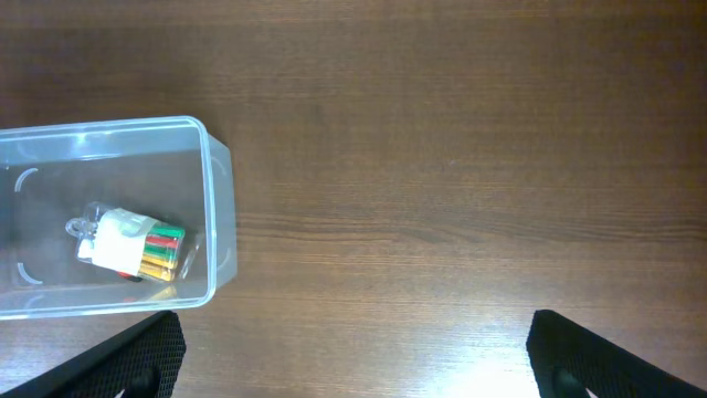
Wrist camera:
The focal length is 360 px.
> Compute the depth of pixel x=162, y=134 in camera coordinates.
38.3 cm
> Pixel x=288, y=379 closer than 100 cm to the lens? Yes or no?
Yes
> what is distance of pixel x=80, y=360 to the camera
6.7 cm
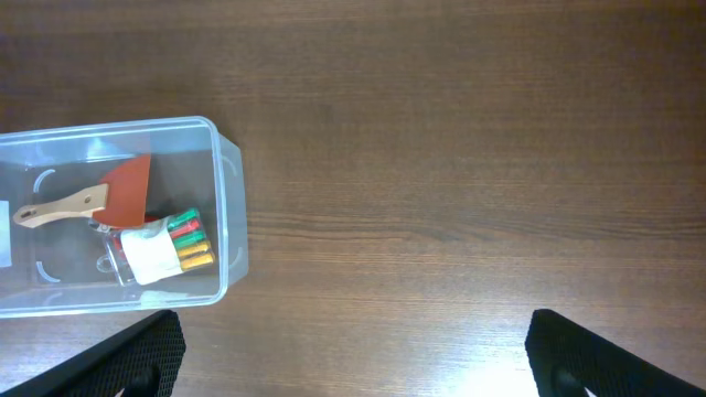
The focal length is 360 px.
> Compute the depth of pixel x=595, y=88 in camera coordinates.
42.6 cm
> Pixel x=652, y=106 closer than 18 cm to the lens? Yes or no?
No
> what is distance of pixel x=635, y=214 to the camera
41.6 cm
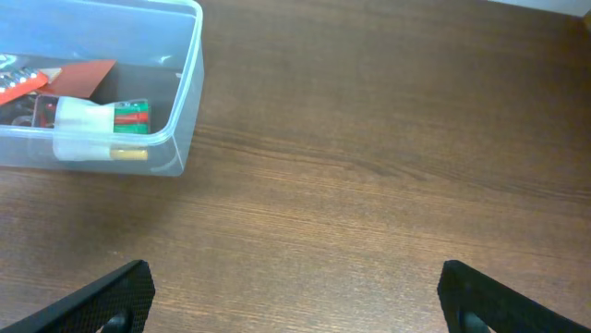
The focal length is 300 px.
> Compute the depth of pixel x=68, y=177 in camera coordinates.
32.8 cm
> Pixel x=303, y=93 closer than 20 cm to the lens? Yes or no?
No
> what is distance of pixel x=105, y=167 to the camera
32.9 cm
